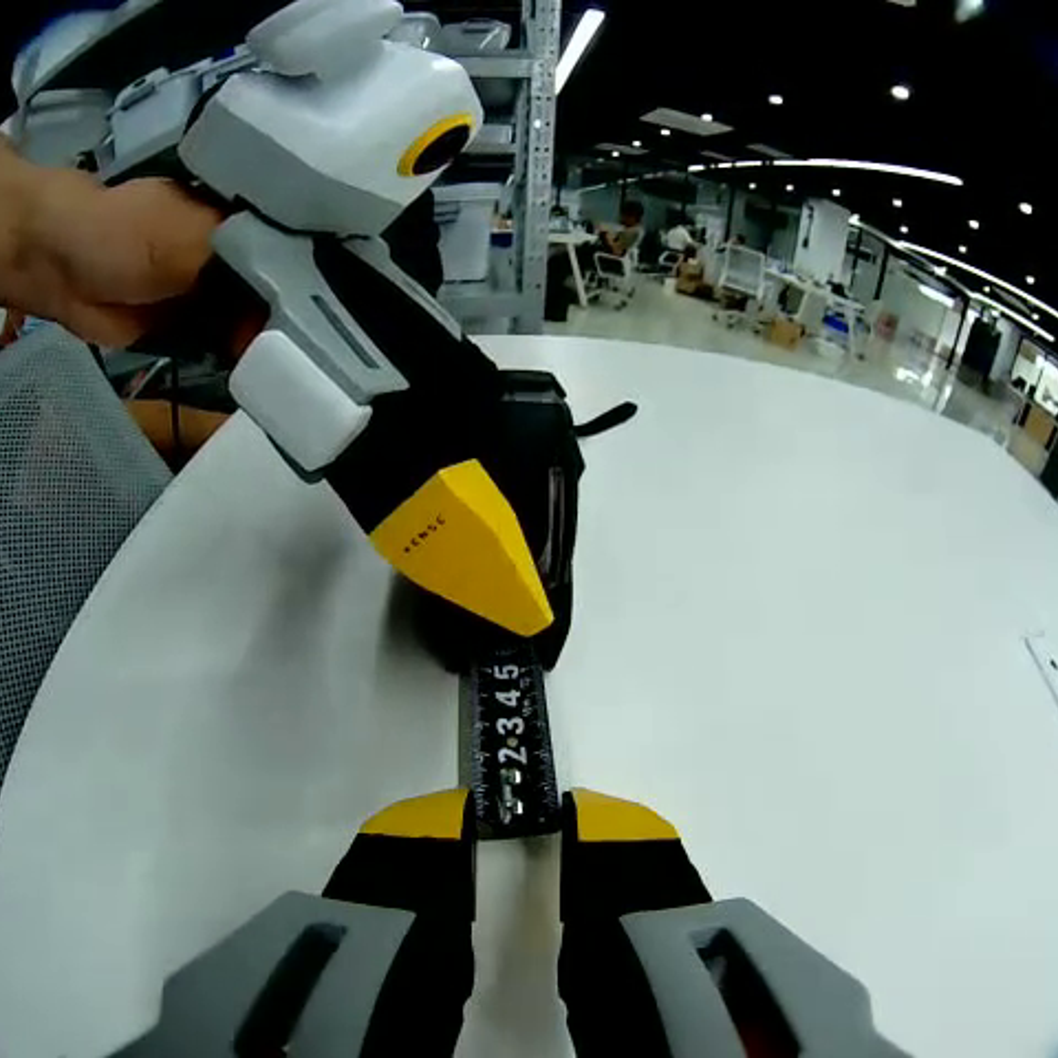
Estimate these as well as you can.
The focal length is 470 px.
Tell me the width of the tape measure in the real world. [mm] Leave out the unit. 23
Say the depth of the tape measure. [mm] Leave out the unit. 138
